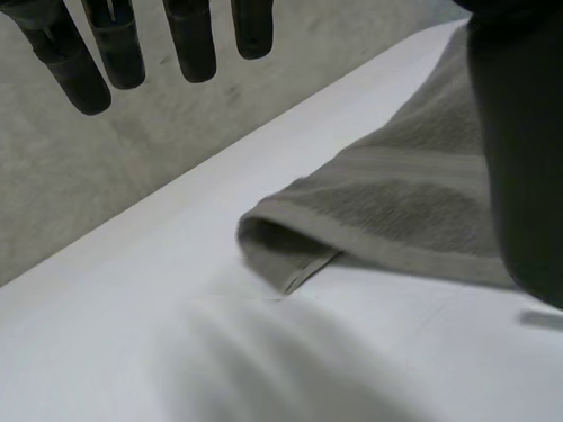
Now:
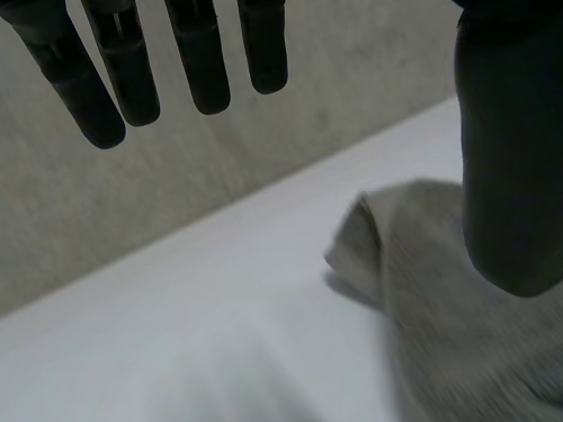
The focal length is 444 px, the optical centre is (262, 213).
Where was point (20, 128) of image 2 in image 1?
out of view
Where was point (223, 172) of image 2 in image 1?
[125, 165]
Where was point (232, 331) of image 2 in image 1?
[117, 362]
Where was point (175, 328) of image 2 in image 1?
[55, 363]
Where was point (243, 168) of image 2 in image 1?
[148, 158]
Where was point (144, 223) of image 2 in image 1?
[38, 234]
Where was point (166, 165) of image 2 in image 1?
[54, 165]
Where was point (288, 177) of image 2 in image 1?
[202, 163]
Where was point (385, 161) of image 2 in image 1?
[301, 135]
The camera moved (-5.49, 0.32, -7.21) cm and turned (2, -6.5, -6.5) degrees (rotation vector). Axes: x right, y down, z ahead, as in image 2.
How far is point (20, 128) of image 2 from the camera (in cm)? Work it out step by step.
In image 1: out of view, so can't triangulate
Estimated depth: about 64.4 cm
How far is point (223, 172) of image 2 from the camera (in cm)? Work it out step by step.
In image 1: (125, 165)
Lens distortion: small
Without the rotation = (125, 165) rotated by (-2, 6.5, 6.5) degrees = (184, 170)
Disparity in x = 184 - 223 = -39 px
Pixels from centre = 184 - 262 = -78 px
Depth = (focal length * move right - pixels from centre * move ahead) / disparity = (444 * (-5.49) - (-78) * (-7.21)) / (-39) = (-2437.56 - 562.38) / (-39) = -2999.94 / (-39) = 76.9 cm
